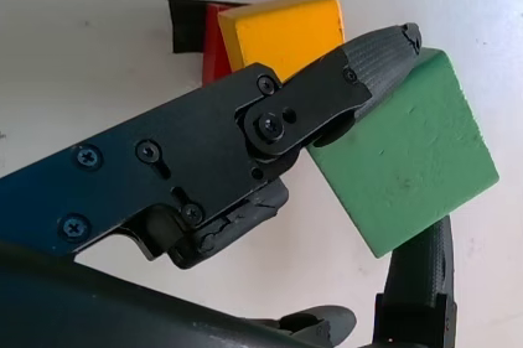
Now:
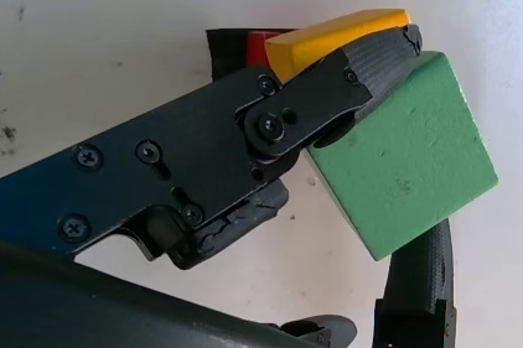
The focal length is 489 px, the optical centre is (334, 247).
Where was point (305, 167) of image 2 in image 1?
hidden
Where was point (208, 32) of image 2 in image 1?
[170, 1]
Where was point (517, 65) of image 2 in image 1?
[452, 50]
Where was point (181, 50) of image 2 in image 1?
[144, 15]
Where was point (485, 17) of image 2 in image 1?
[424, 5]
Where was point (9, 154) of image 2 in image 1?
out of view
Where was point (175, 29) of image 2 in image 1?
out of view
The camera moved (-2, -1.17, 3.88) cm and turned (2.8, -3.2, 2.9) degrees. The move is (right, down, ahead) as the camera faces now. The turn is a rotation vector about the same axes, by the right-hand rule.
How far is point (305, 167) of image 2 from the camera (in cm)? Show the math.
In image 1: hidden, so can't triangulate
Estimated depth ≈ 29.6 cm
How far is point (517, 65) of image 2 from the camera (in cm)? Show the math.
In image 1: (452, 50)
Lens distortion: small
Without the rotation = (452, 50) rotated by (-2.8, 3.2, -2.9) degrees = (469, 68)
Parallax in x = 469 - 517 = -48 px
Pixels from centre = 469 - 334 = 135 px
Depth = (focal length * move right - pixels from centre * move ahead) / parallax = (489 * (-2) - 135 * 3.88) / (-48) = (-978 - 523.8) / (-48) = -1501.8 / (-48) = 31.3 cm
